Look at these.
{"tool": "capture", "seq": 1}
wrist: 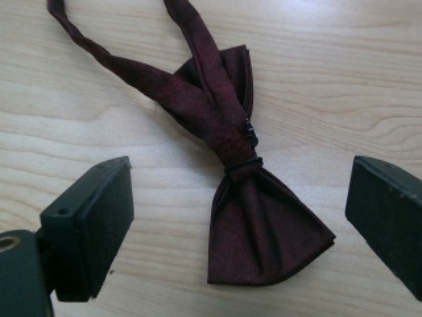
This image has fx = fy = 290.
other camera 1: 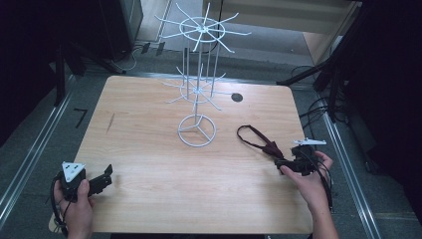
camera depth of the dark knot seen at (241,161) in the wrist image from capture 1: 12.9 centimeters
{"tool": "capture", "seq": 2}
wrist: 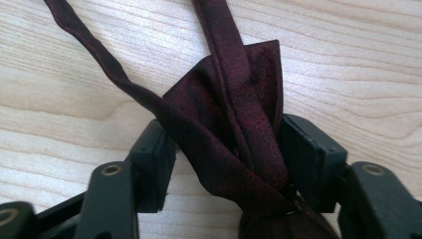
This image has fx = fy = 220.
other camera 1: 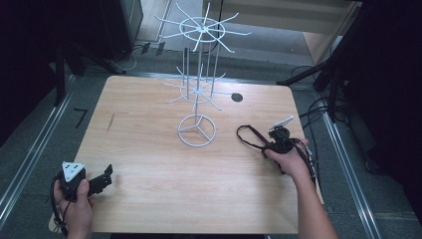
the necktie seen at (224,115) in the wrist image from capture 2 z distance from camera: 8.5 centimeters
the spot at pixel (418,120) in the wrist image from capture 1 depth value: 15.5 centimeters
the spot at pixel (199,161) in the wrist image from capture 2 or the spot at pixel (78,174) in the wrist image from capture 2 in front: the spot at pixel (199,161) in the wrist image from capture 2
